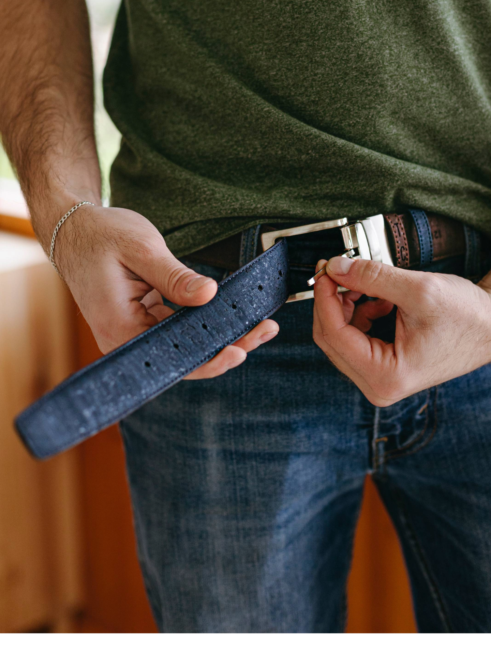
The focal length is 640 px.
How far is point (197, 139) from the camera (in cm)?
42.7
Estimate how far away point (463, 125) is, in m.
0.412
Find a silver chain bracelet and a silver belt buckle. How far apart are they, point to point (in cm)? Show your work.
Silver chain bracelet: at (59, 226), depth ≈ 40.4 cm
Silver belt buckle: at (352, 238), depth ≈ 38.2 cm
Offset across the image ≈ 18.3 cm
Depth offset = 40.4 − 38.2 = 2.2 cm
Total distance = √(offset across the image² + depth offset²) = √(18.3² + 2.2²) = 18.4 cm
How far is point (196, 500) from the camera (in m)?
0.475
